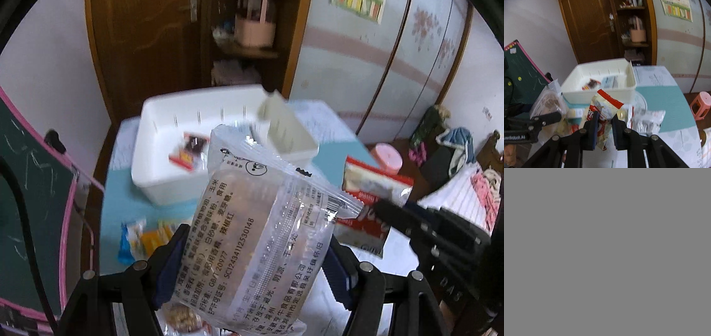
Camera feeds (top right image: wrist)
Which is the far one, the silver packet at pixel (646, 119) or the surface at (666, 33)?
I think the surface at (666, 33).

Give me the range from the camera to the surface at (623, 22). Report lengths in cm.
115.7 cm.

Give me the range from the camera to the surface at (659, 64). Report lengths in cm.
Roughly 88.1 cm from the viewpoint.

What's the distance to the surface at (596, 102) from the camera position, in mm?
The surface at (596, 102) sits about 127 mm away.

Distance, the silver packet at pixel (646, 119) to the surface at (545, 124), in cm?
That's roughly 23.6 cm.

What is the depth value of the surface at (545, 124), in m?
The surface at (545, 124) sits about 0.096 m away.

